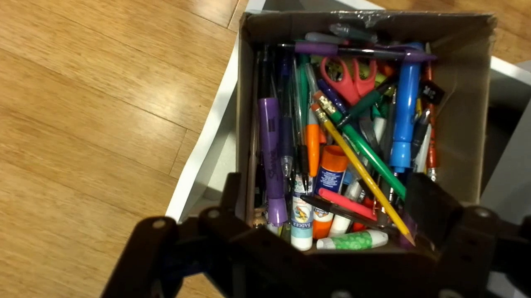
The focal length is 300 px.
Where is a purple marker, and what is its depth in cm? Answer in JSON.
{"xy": [271, 157], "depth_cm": 27.2}
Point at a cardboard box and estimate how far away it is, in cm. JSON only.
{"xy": [464, 124], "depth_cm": 26.5}
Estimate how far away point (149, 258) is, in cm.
9.1
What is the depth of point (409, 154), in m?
0.279
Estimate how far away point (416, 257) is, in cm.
9.5
